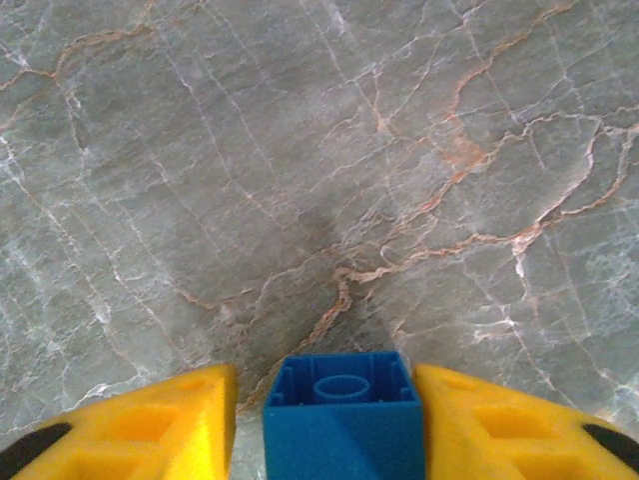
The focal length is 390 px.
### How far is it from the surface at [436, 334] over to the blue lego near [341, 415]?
4.1 cm

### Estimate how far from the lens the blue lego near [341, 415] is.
7.5 cm

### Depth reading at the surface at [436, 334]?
10.5 cm

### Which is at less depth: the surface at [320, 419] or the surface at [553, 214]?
The surface at [320, 419]

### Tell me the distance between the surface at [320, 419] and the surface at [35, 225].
9.7 cm

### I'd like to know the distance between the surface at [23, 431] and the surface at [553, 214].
16.0 cm

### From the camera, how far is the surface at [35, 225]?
11.0 cm

